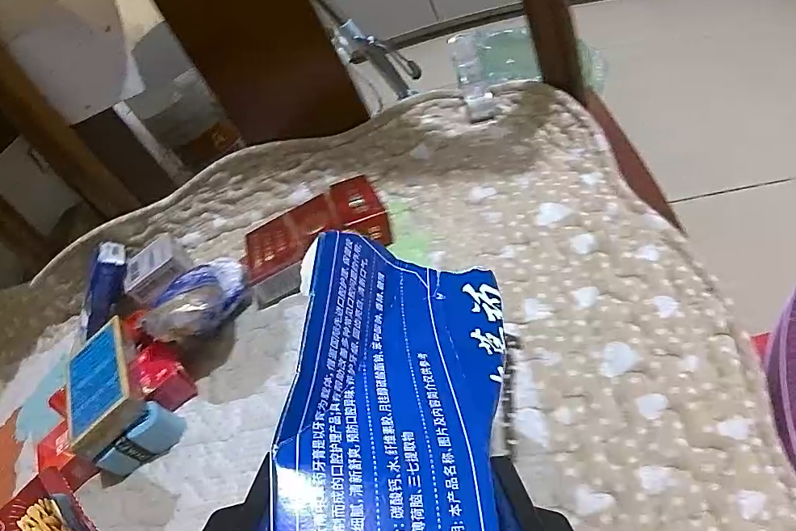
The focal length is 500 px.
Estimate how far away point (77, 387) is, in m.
0.269
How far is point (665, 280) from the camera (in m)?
0.201
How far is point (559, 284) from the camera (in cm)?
23.1
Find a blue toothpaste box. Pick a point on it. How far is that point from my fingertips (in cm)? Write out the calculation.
Where the fingertips would meet: at (389, 474), depth ~ 12.9 cm
Blue toothpaste box: at (395, 427), depth ~ 11.1 cm
Ahead = object depth - fingertip depth = 11.1 - 12.9 = -1.8 cm
Right of the fingertips ~ 0.1 cm
Down from the fingertips ~ -1.6 cm
Distance = sqrt(ahead**2 + right**2 + down**2) = sqrt((-1.8)**2 + 0.1**2 + (-1.6)**2) = 2.4 cm
